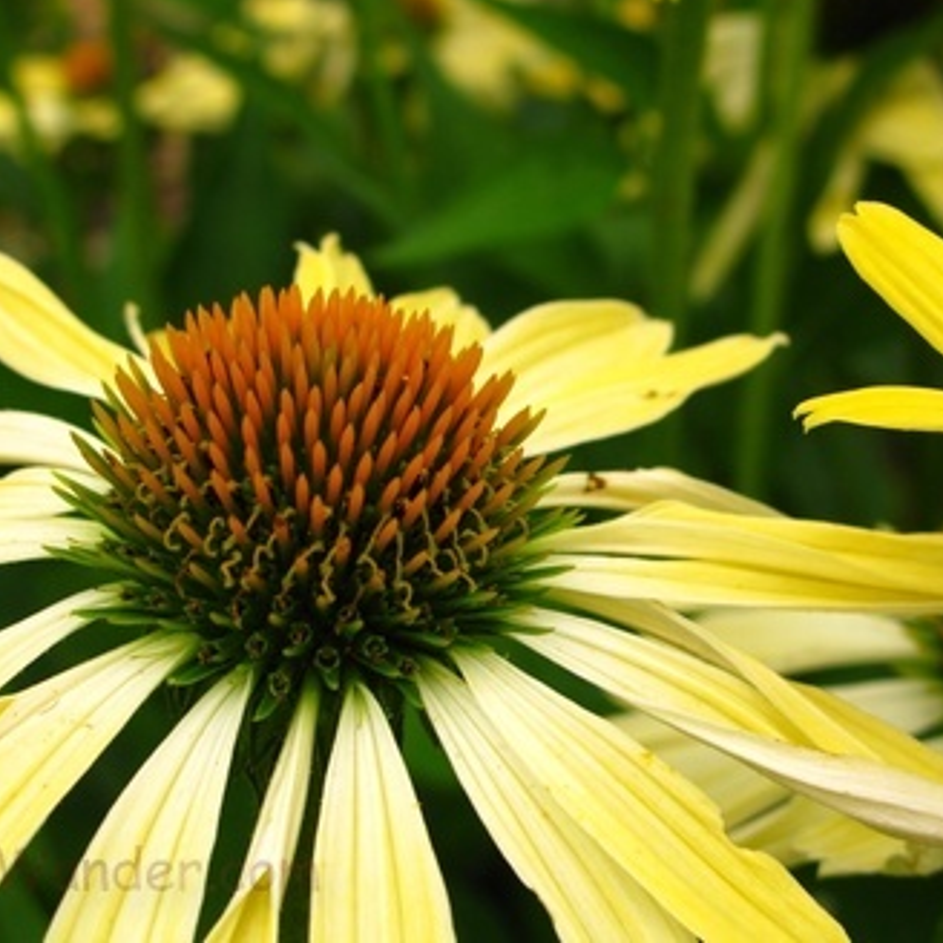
How far from the green stem located at 783,185 is the out-of-focus yellow petal located at 924,412? Tell me briefly. I get 116mm.
As seen in the photo, which lies farther from the camera: the spiky cone florets located at 314,490 or the green stem located at 783,185? Tell me briefly. The green stem sits farther back.
50mm of clearance, enough for the spiky cone florets located at 314,490? yes
Seen from the camera, which is farther off, the out-of-focus yellow petal located at 924,412 or the sunlit petal located at 18,317? Tell me briefly. The sunlit petal, it's more distant.
